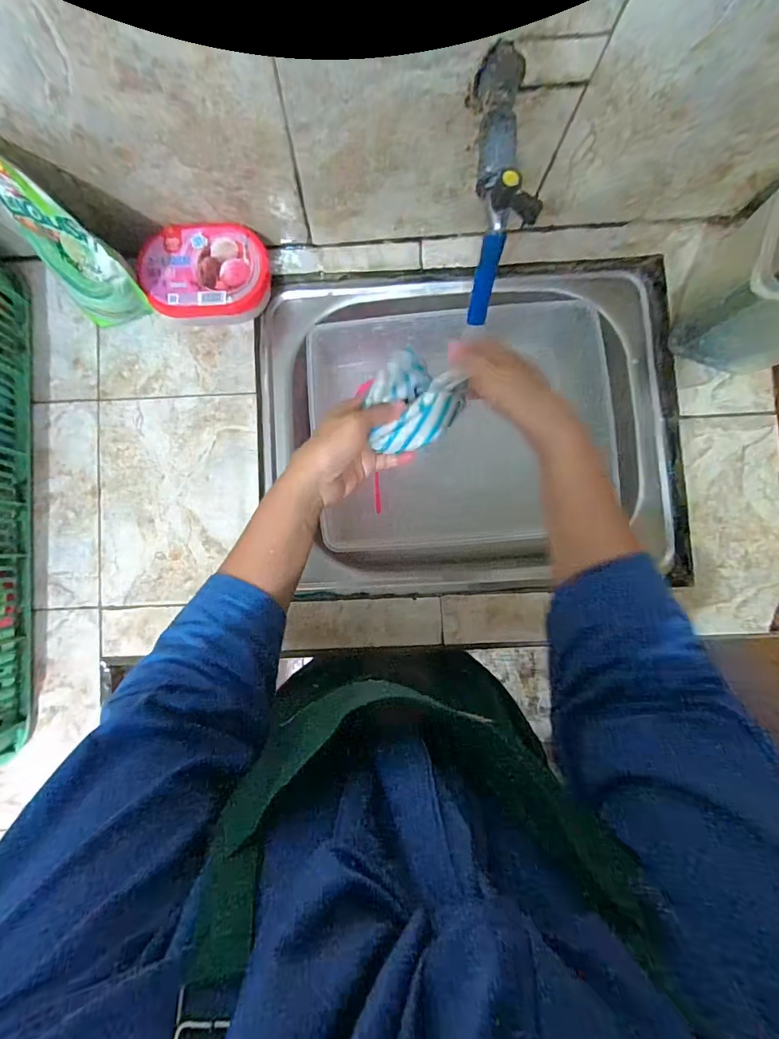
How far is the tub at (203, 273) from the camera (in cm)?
52.7
